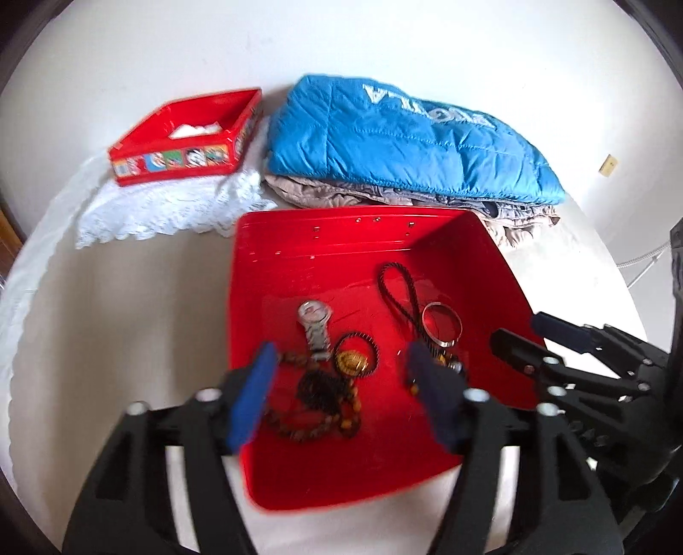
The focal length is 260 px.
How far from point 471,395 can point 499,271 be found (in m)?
0.200

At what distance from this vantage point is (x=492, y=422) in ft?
0.199

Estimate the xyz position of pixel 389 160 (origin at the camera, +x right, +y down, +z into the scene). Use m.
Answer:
(0.055, -0.140, 0.281)

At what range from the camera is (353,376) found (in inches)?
8.20

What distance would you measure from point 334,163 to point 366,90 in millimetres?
160

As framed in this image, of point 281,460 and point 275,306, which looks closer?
point 281,460

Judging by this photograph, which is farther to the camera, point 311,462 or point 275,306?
point 275,306

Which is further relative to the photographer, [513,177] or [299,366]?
[513,177]

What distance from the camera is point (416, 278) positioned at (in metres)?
0.282

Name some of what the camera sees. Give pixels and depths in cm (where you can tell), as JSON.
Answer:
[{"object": "red tray", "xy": [342, 239], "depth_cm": 27.2}, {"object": "gold pendant", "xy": [351, 362], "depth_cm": 21.4}, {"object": "white lace cloth", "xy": [171, 205]}, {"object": "folded blue jacket", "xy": [406, 141], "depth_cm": 28.1}, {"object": "silver bangle", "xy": [443, 325]}, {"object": "silver watch", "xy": [315, 325], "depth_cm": 22.2}]

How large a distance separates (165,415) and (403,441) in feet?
0.611

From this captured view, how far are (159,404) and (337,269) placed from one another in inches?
8.74

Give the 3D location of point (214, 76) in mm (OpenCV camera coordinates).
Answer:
(-262, -416, 363)

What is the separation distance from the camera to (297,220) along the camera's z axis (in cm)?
23.5

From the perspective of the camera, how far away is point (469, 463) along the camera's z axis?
0.048 metres

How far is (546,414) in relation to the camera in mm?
58

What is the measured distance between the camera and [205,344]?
0.686 feet

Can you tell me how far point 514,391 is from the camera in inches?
8.04
